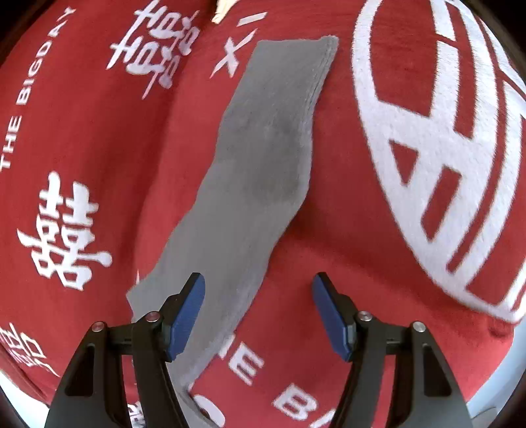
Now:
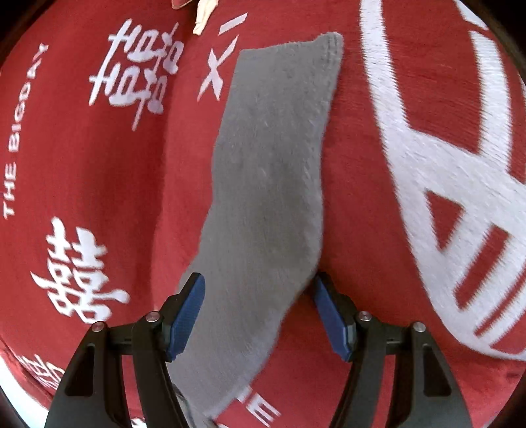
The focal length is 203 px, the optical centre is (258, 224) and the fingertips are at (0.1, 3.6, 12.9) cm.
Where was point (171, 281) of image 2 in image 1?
[159, 239]
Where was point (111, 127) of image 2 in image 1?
[123, 92]
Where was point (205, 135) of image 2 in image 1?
[214, 104]
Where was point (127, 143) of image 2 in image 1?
[135, 109]
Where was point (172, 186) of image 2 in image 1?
[172, 150]
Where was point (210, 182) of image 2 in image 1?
[215, 141]
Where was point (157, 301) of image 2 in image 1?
[141, 265]
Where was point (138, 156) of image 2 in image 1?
[143, 123]
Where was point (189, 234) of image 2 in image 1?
[186, 190]
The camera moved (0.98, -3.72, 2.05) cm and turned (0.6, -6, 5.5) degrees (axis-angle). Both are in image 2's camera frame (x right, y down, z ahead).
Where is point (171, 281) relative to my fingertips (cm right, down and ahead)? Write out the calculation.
In image 1: (159, 239)
Lens distortion: too large to triangulate
Depth by eye ~ 23.4 cm
Right of the camera ~ -11.0 cm
Down from the camera ~ 7.2 cm
Offset = (right, down, depth) - fingertips = (-11.0, 7.2, 23.4) - (0.1, 3.6, 12.9) = (-11.1, 3.6, 10.5) cm
Between the fingers? no
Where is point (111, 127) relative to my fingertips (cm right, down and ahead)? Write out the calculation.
In image 1: (123, 92)
Lens distortion: too large to triangulate
Depth by eye ~ 18.9 cm
Right of the camera ~ -18.9 cm
Down from the camera ~ -12.5 cm
Offset = (right, down, depth) - fingertips = (-18.9, -12.5, 18.9) - (0.1, 3.6, 12.9) = (-19.0, -16.1, 6.0) cm
Between the fingers? no
